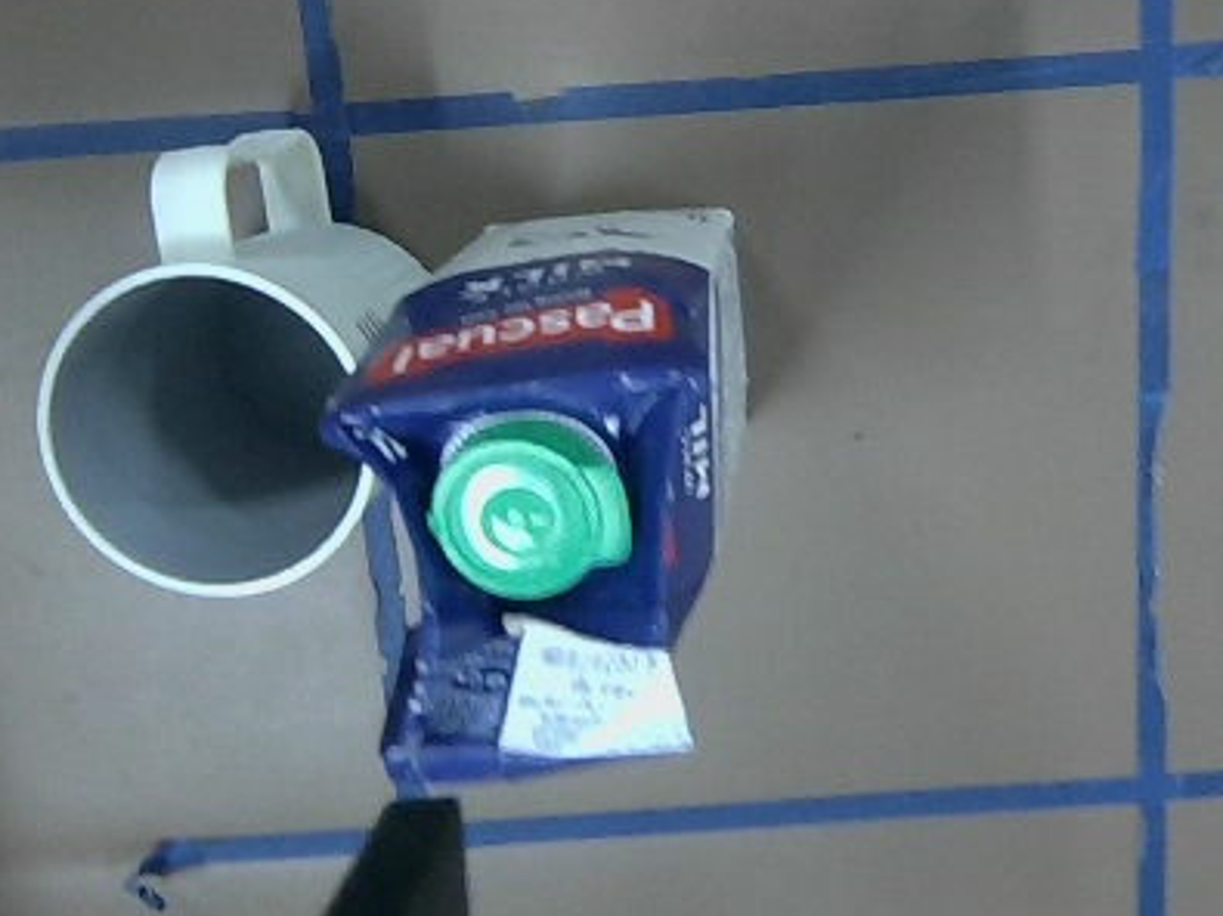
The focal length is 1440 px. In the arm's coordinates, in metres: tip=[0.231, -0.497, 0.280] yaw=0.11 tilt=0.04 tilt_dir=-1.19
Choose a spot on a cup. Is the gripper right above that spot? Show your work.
Cup: at (193, 379)
Spot straight below the gripper: (817, 352)
Error right in the image ~ -0.180 m
Error up in the image ~ 0.003 m
Image right, in the arm's axes = (cos(yaw), sin(yaw)) = (cos(0.11), sin(0.11)) = (0.994, 0.110)
Image up, in the arm's axes = (-sin(yaw), cos(yaw)) = (-0.110, 0.994)
Move = error right * image right + error up * image up = -0.180 * (0.994, 0.110) + 0.003 * (-0.110, 0.994) = (-0.179, -0.017) m
New position = tip + move = (0.231, -0.497) + (-0.179, -0.017) = (0.052, -0.514) m
Length of the move = sqrt((-0.179)**2 + (-0.017)**2) = 0.180 m
Lined up (within 0.02 m)? 0.180 >= 0.02, so no
